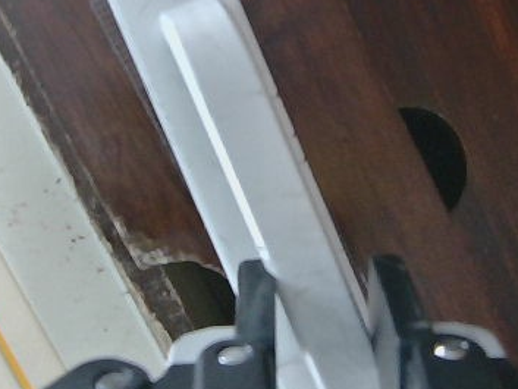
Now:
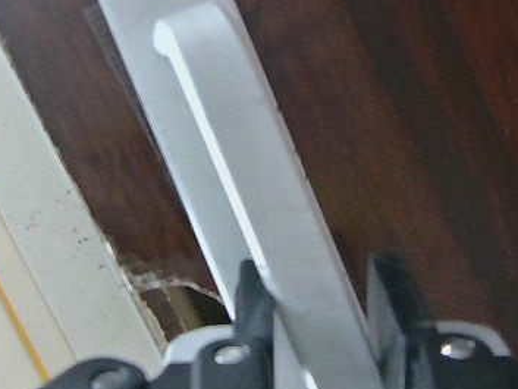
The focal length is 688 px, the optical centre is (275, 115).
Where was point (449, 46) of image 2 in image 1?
out of view
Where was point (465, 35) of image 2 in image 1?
out of view
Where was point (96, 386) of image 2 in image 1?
on the gripper
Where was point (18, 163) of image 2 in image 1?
out of view
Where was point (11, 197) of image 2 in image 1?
out of view
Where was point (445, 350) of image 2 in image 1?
on the gripper
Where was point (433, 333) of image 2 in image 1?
on the gripper
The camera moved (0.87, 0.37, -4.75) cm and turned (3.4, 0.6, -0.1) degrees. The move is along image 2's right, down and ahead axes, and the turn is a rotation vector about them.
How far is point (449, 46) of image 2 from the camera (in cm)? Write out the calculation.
Match in image 1: out of view, so can't triangulate
Depth ≈ 27.3 cm
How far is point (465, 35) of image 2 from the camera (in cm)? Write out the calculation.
Match in image 1: out of view, so can't triangulate
Depth ≈ 27.4 cm
